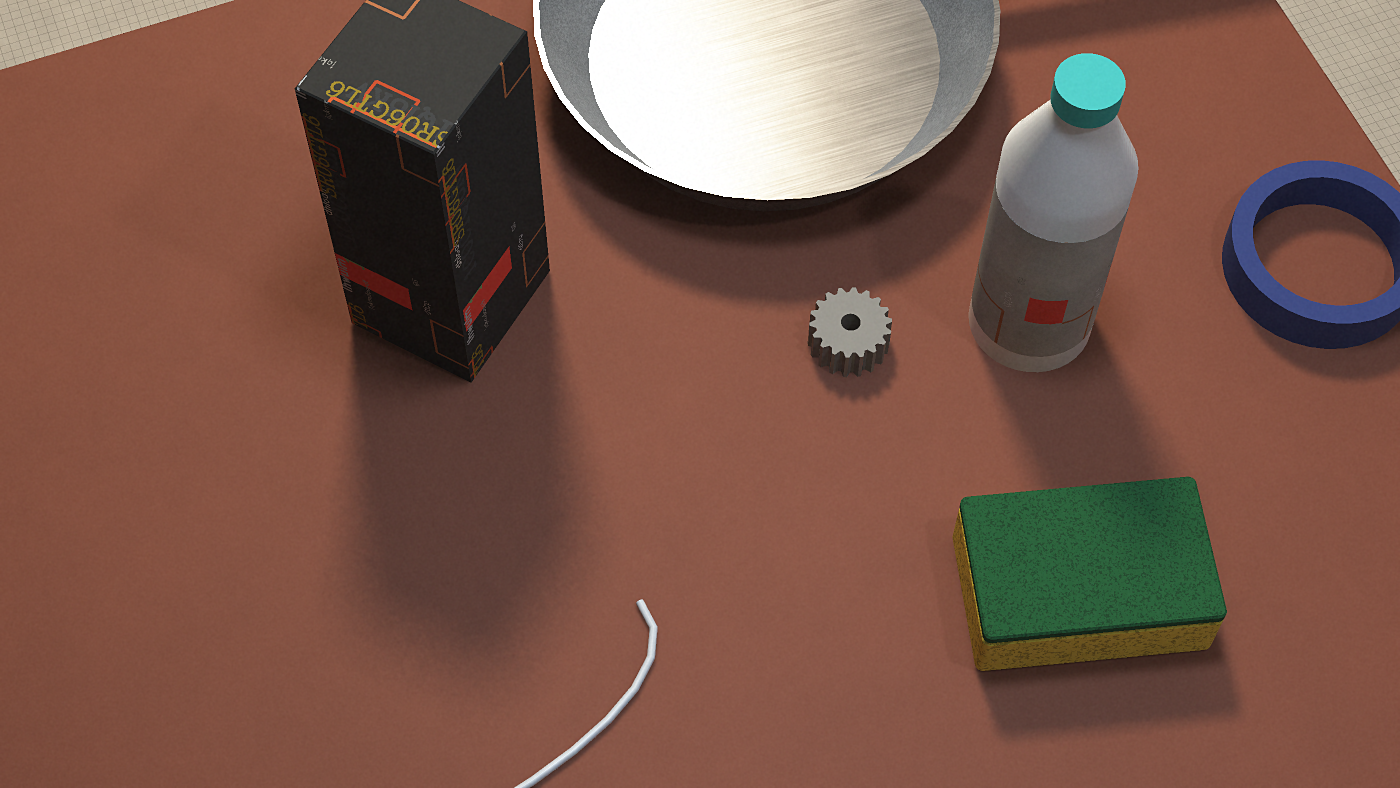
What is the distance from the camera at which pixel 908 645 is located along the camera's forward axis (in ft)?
3.416

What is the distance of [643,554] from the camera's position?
1063mm

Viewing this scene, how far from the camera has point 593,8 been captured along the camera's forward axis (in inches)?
47.75

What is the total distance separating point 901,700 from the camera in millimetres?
1028

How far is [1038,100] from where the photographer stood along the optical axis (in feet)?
3.921

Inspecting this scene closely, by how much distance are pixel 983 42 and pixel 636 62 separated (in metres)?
0.182

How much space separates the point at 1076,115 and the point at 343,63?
311mm

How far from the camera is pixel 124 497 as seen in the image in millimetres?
1076

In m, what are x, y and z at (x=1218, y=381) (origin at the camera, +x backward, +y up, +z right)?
(-1.111, 0.006, 0.253)

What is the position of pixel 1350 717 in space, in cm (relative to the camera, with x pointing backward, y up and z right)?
(-102.5, -14.6, 29.3)

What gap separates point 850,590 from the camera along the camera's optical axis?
105.5 cm

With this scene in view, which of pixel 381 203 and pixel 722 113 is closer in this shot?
pixel 381 203

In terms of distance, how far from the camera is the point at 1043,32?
121.7 centimetres

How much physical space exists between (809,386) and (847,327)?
3.6 centimetres

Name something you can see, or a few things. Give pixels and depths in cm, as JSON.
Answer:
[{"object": "bottle", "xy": [1055, 221], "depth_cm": 100.1}]

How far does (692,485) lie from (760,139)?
20.2 cm

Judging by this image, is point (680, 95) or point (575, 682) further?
point (680, 95)

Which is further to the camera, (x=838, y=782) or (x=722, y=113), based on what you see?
(x=722, y=113)
